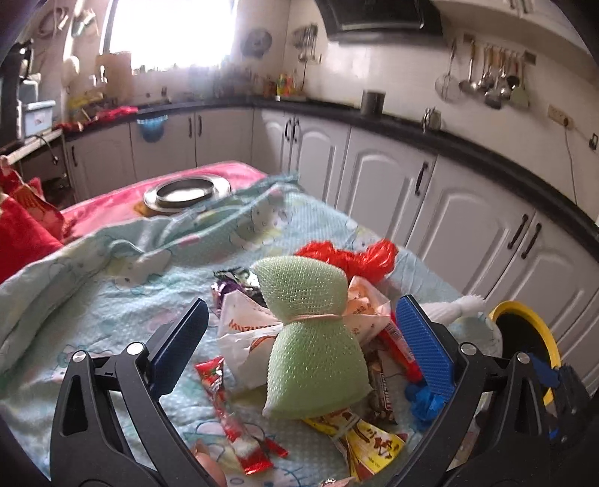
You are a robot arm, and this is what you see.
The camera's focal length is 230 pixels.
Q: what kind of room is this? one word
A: Kitchen
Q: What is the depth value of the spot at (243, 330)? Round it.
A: 18cm
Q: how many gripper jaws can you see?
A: Two jaws
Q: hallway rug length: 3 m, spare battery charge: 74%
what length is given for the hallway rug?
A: The hallway rug is listed as 3 m long.
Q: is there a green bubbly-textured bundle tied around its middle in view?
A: Yes, between the gripper jaws
